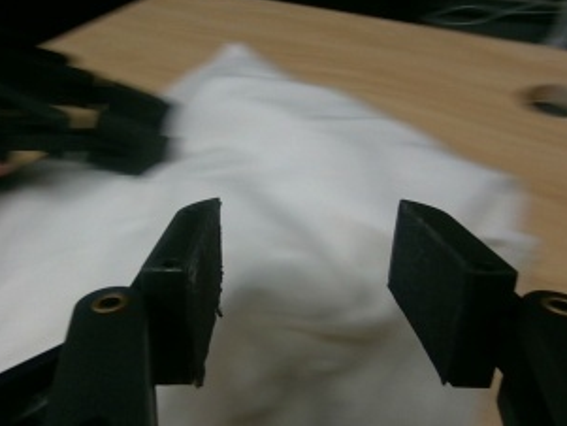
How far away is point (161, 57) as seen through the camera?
1.504 feet

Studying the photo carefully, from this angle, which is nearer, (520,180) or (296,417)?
(296,417)

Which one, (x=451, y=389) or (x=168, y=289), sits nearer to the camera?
(x=168, y=289)

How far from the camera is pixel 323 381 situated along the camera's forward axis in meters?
0.18

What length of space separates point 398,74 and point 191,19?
1.007 ft

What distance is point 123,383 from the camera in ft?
0.17

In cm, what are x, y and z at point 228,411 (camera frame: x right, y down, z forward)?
(-2.3, 8.2, 16.7)

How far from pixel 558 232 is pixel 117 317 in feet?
0.81

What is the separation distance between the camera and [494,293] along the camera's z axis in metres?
0.07

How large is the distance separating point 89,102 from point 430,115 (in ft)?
0.81

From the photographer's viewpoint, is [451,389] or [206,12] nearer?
[451,389]

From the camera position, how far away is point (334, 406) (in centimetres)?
17.2

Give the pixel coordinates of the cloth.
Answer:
(311,234)

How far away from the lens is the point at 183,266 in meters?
0.07

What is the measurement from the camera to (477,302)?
7.0cm

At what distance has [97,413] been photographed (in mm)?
48

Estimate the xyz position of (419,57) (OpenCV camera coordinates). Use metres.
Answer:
(0.129, -0.149, 0.396)

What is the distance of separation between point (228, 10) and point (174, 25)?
2.99 inches
